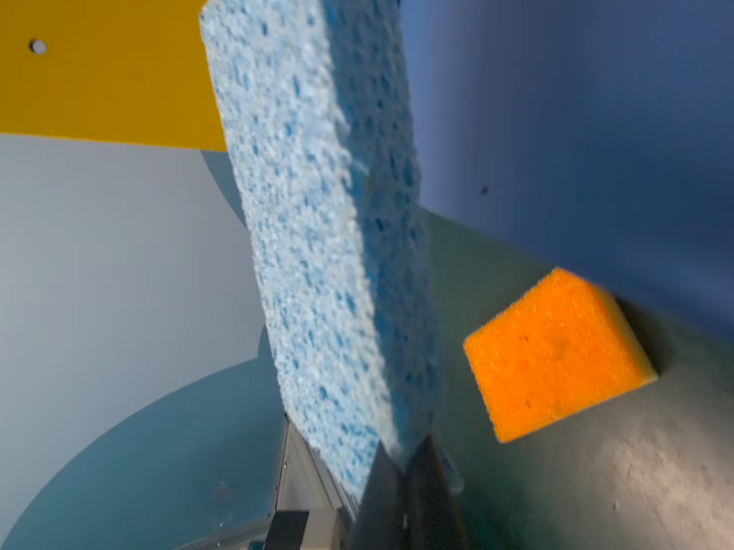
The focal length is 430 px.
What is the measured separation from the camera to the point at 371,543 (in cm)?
7.1

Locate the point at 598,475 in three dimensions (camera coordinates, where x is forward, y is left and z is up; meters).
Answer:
(0.265, -0.138, -0.108)

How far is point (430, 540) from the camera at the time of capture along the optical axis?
0.07m

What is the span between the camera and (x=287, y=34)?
0.234ft

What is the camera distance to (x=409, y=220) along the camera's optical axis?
0.256 ft

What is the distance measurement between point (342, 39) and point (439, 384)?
0.206ft

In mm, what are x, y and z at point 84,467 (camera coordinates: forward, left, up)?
(661, 382, -236)

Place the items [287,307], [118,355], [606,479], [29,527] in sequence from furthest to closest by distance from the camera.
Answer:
[29,527] > [118,355] > [606,479] > [287,307]

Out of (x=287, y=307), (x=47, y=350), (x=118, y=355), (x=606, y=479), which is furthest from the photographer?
(x=118, y=355)

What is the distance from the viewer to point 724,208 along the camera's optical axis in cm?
7.2

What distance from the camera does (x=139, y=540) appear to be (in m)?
0.77

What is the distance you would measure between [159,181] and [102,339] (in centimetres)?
20.6

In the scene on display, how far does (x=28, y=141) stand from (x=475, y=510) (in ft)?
1.76

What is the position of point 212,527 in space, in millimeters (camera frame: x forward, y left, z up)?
(834, 262, -397)

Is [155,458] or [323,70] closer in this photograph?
[323,70]

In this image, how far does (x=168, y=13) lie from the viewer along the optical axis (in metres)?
0.20

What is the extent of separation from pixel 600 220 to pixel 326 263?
63mm

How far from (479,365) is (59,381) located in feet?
1.76

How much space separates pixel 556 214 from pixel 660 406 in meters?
0.18

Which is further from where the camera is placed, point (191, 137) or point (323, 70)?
point (191, 137)

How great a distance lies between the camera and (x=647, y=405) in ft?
0.77

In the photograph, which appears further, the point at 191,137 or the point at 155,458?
the point at 155,458

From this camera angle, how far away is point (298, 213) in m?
0.09
